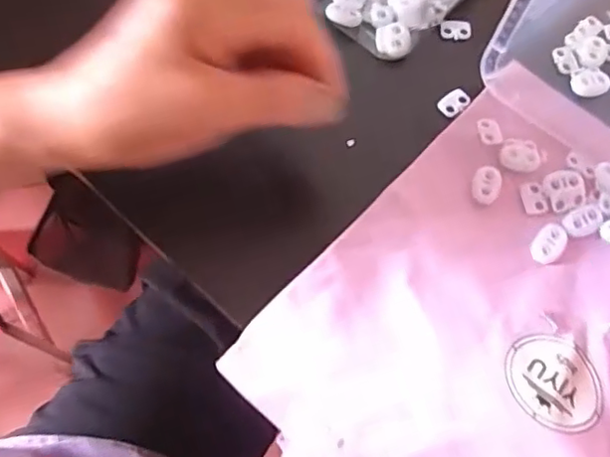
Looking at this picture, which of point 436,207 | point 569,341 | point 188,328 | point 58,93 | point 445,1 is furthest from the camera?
point 188,328

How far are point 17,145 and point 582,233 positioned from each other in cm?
27.5

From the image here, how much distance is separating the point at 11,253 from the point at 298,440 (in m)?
0.983

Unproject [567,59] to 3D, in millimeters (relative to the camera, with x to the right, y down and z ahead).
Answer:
(153, -99, 346)

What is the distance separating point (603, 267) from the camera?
0.303m

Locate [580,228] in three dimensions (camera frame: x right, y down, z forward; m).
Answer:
(0.145, 0.000, 0.310)

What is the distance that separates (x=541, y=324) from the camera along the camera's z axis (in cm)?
29.1

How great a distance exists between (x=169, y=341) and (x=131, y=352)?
0.104 ft

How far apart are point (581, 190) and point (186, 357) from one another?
1.037ft

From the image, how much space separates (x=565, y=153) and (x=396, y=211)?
102 millimetres

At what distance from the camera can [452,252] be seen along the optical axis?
0.308 m

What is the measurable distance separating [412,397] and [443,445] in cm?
2.4

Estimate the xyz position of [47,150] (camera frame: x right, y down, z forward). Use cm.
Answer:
(-10.8, -3.3, 25.1)

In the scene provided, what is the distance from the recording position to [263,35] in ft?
0.794

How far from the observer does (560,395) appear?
27.0cm

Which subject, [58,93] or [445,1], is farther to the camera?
[445,1]

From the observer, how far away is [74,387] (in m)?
0.461

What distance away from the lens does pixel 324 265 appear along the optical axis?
0.299m

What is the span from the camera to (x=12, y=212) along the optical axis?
42.79 inches

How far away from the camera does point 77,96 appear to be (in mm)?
243

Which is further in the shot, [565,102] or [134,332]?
[134,332]

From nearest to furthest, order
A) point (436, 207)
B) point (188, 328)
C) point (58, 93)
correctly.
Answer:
1. point (58, 93)
2. point (436, 207)
3. point (188, 328)
